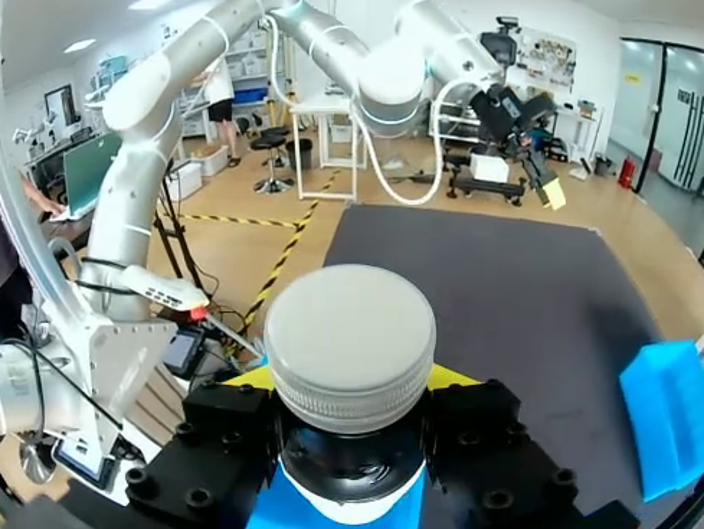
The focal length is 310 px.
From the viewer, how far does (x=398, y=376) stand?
0.218ft

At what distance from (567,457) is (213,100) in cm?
353.6

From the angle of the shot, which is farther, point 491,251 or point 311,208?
point 311,208

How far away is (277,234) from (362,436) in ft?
6.40

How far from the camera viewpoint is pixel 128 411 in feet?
1.13

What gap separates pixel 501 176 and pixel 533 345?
227.7 cm

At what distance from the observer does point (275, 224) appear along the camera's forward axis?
80.51 inches

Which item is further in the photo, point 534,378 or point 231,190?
point 231,190

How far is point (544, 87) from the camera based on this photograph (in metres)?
3.11

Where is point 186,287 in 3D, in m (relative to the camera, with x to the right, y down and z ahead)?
(-0.271, 0.040, 0.446)

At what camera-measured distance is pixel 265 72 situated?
3327 millimetres

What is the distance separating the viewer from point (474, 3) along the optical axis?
103.00 inches

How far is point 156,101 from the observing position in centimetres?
36.8

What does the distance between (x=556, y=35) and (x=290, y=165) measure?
4.03 meters

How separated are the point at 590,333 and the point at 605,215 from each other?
2869mm

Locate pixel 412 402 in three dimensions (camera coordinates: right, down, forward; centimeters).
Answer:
(1.6, 3.7, 7.5)

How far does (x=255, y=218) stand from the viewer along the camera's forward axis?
2119mm

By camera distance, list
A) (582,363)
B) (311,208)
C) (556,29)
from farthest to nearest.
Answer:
(556,29)
(311,208)
(582,363)

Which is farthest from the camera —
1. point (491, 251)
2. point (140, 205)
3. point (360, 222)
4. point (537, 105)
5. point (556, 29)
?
point (556, 29)

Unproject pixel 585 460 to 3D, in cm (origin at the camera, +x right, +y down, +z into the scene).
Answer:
(27.7, 24.4, 22.8)

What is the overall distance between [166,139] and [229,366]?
2.438 feet

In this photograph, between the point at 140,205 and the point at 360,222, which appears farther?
the point at 360,222

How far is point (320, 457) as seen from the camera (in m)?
0.08
